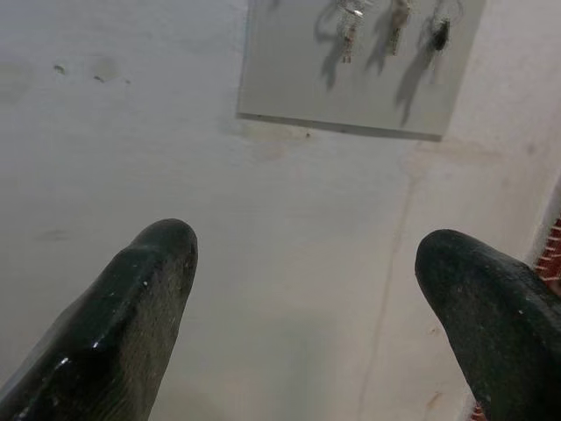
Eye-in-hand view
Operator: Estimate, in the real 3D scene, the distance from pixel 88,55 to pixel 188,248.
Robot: ~39.4 cm
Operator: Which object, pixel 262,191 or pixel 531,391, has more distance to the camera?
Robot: pixel 262,191
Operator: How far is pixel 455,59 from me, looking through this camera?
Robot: ~47.8 cm
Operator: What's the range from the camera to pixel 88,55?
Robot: ~38.8 cm
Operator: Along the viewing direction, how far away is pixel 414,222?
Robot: ~57.9 cm
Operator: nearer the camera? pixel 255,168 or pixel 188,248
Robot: pixel 188,248
